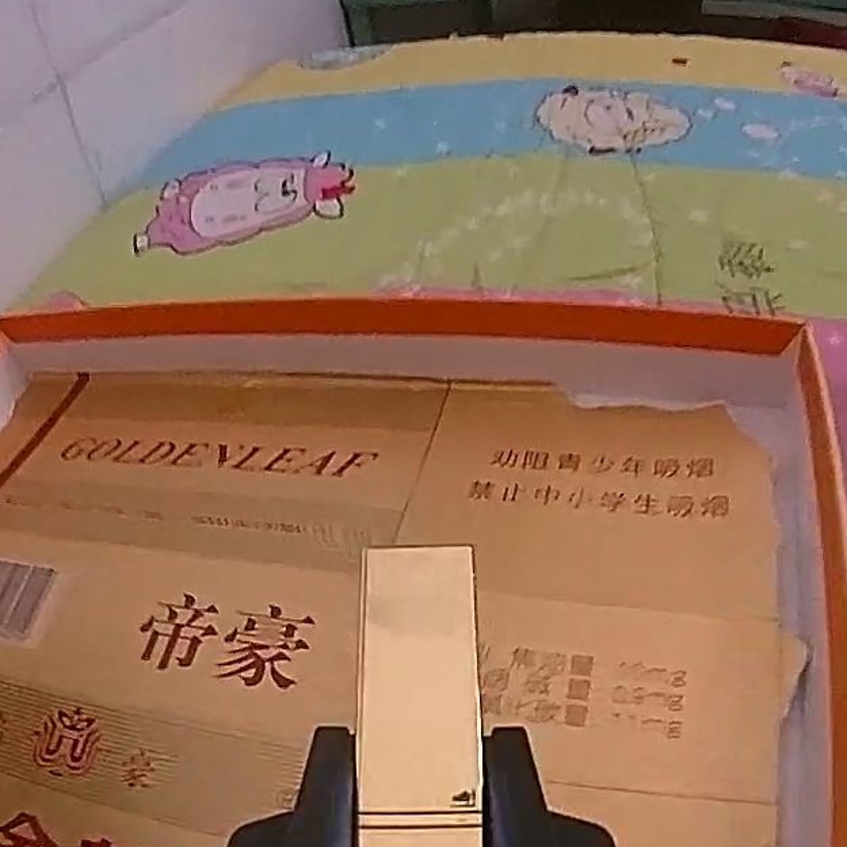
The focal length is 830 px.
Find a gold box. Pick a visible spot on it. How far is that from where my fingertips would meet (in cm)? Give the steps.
Where the fingertips would meet: pixel (432, 767), depth ≈ 12.9 cm
Gold box: pixel (418, 731), depth ≈ 11.7 cm
Forward = object depth − fingertip depth = 11.7 − 12.9 = -1.2 cm
Right of the fingertips ≈ -0.2 cm
Down from the fingertips ≈ -0.9 cm
Straight-line distance = √(forward² + right² + down²) = √((-1.2)² + (-0.2)² + (-0.9)²) = 1.5 cm
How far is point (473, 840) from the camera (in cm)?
10.8
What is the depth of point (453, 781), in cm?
11.3
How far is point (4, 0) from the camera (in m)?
0.340
